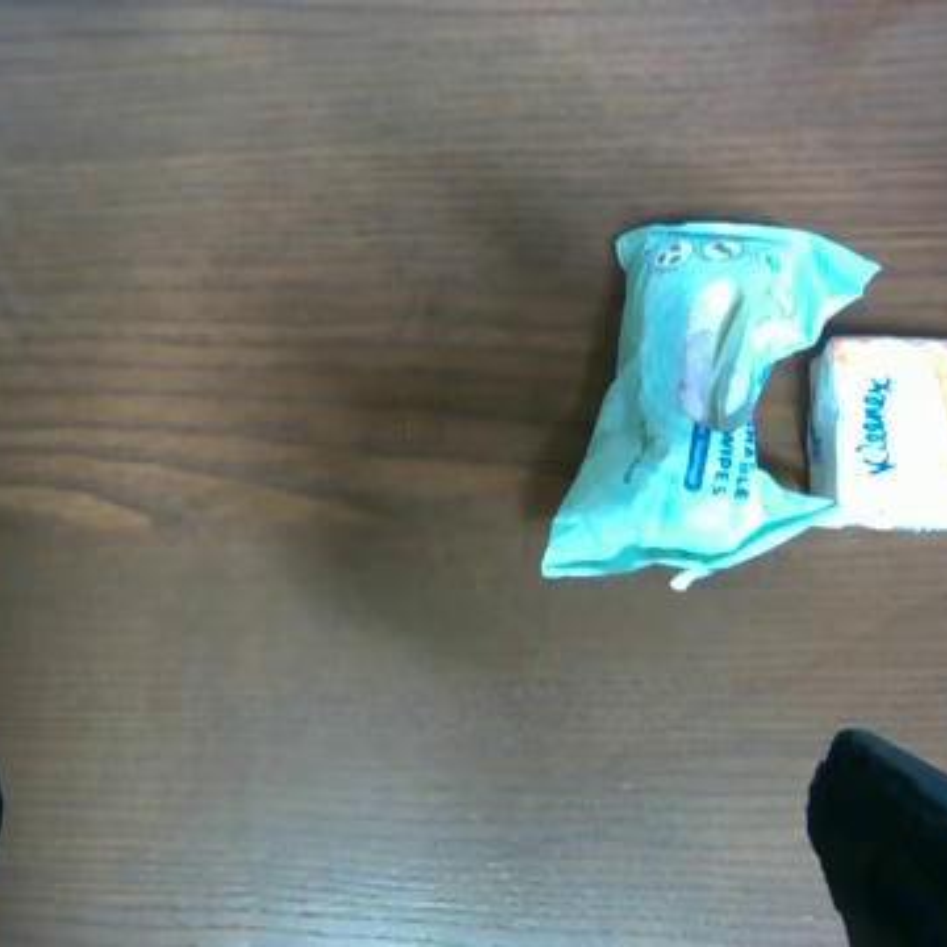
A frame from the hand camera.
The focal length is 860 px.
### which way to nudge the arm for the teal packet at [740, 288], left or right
Right.

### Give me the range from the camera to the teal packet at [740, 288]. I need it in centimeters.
24.2 centimetres.

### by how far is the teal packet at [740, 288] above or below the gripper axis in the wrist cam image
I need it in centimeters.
Up 1.4 centimetres.

